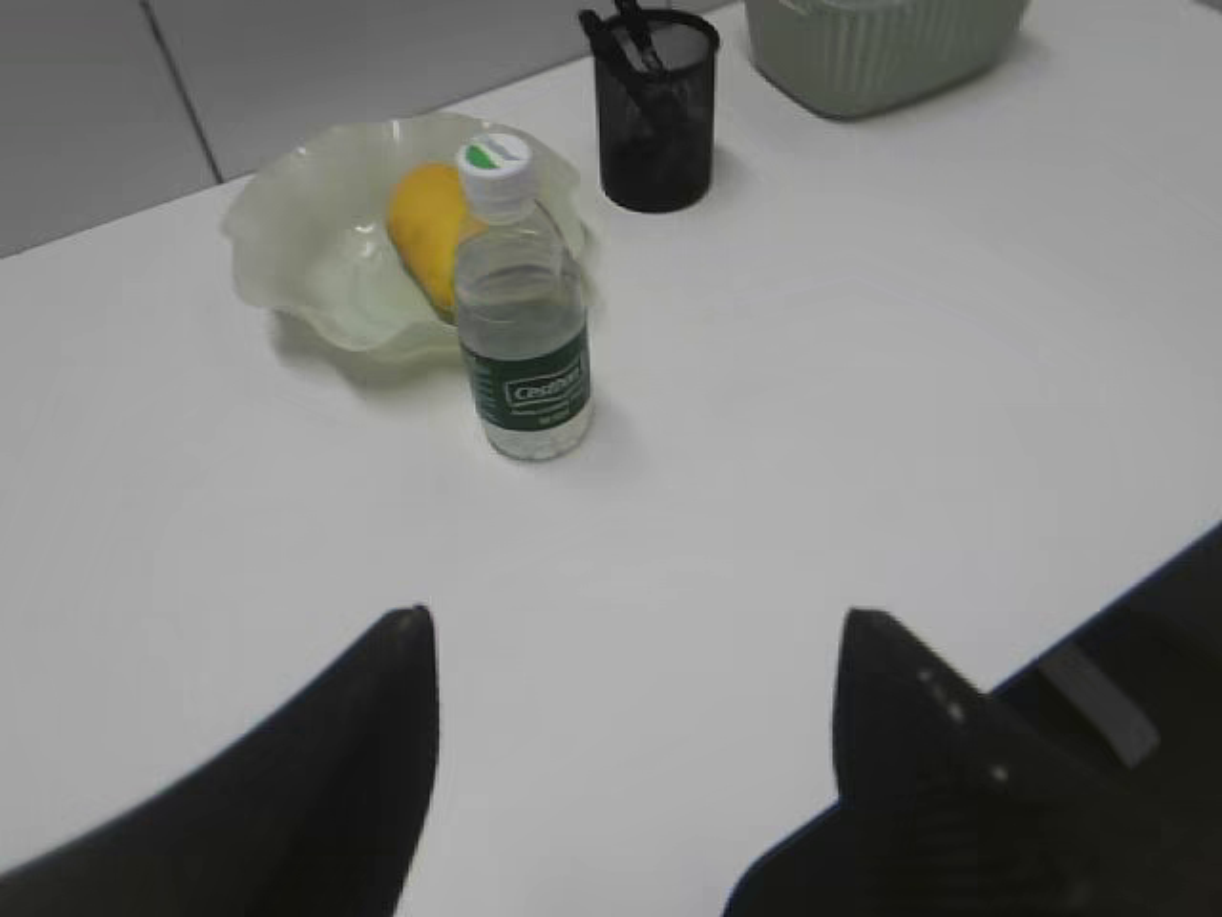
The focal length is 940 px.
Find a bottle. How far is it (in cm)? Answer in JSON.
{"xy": [520, 310], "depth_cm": 42.3}
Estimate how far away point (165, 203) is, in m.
0.659
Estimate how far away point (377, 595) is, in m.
0.443
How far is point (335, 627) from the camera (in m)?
0.432
